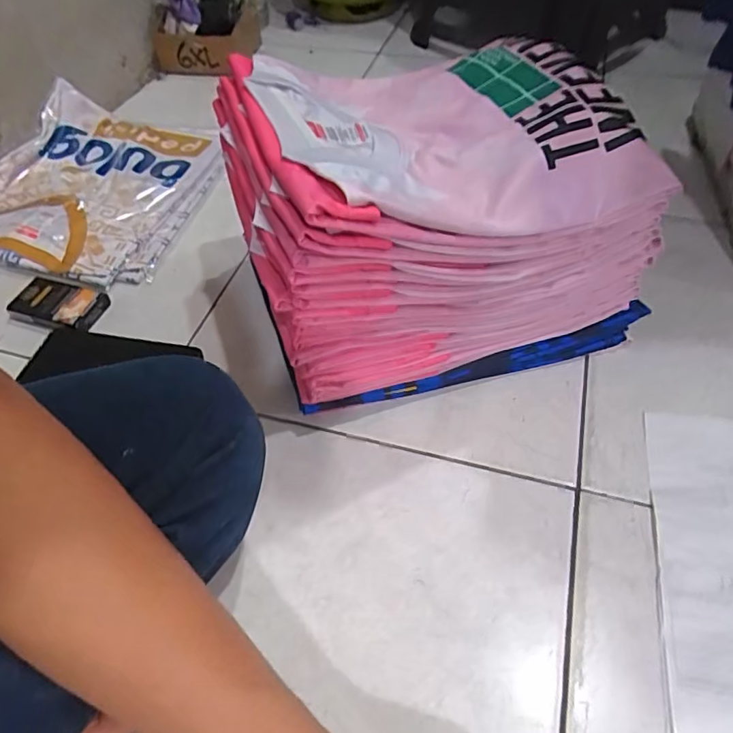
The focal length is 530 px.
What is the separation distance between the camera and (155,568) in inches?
9.82

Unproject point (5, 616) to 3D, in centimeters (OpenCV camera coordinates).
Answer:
(-15.2, 10.6, 22.5)

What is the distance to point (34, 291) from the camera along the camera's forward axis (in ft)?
1.936

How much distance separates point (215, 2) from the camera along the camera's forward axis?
0.824 meters

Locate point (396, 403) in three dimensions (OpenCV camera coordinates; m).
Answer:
(0.028, 0.035, 0.500)

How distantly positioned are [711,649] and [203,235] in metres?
0.634

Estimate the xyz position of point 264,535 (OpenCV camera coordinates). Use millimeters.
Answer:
(-81, 134, 424)

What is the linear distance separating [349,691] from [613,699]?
173 millimetres

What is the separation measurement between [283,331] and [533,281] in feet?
0.669

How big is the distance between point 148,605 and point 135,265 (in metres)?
0.469

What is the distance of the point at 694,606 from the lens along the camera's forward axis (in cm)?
37.4

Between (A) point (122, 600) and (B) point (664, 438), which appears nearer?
(A) point (122, 600)

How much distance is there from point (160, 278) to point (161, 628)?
1.508ft

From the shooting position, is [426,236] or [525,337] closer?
[426,236]

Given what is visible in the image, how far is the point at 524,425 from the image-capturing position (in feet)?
1.537

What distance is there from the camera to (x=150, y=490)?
29.6cm

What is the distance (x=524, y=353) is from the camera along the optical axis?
1.601ft

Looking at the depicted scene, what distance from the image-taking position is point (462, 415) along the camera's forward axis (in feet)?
1.598

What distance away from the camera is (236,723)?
0.775 ft

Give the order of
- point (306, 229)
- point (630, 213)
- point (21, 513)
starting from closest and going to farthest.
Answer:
point (21, 513)
point (306, 229)
point (630, 213)

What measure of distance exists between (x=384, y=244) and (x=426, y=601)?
0.259 m

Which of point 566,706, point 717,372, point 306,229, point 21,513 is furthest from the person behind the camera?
point 717,372

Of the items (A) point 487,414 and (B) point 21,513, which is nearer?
(B) point 21,513
